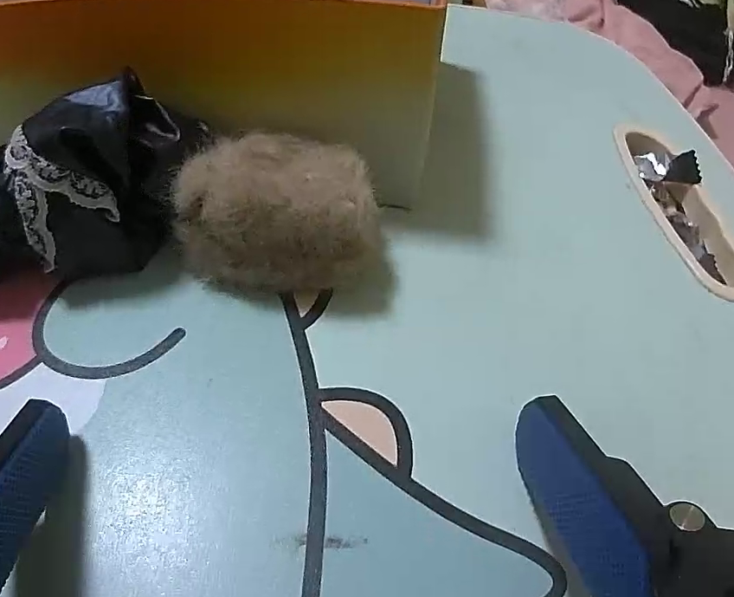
How far does the camera sit from the tan fluffy ball @ (x=283, y=216) in millimeters? Return JSON.
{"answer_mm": 127}
Does the surface at (x=76, y=267) sit beyond the 200 millimeters mark from the camera? Return JSON.
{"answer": false}
What's the z-distance of the orange box @ (x=164, y=68) from the camera in millimeters? Return JSON.
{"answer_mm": 138}
the camera and the surface at (x=282, y=81) more than 220 millimeters apart? Return JSON.
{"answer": false}
